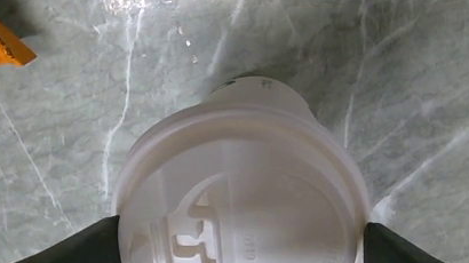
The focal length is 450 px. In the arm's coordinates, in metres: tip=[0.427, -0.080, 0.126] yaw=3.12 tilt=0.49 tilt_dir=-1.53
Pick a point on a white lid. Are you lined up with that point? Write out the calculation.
White lid: pixel (241, 201)
Going straight down, the gripper lands at: (243, 228)
Gap right in the picture: about 0.000 m
Gap up in the picture: about 0.013 m
Picture right, in the arm's axes = (cos(yaw), sin(yaw)) = (cos(3.12), sin(3.12)) = (-1.000, 0.022)
Picture up, in the arm's axes = (-sin(yaw), cos(yaw)) = (-0.022, -1.000)
Move = gap right * picture right + gap up * picture up = 0.000 * (-1.000, 0.022) + 0.013 * (-0.022, -1.000) = (0.000, -0.013) m
Goal = tip + move = (0.427, -0.080) + (0.000, -0.013) = (0.427, -0.093) m
Length of the move = sqrt(0.000^2 + (-0.013)^2) = 0.013 m
Lined up (within 0.02 m)? 0.013 < 0.02, so yes
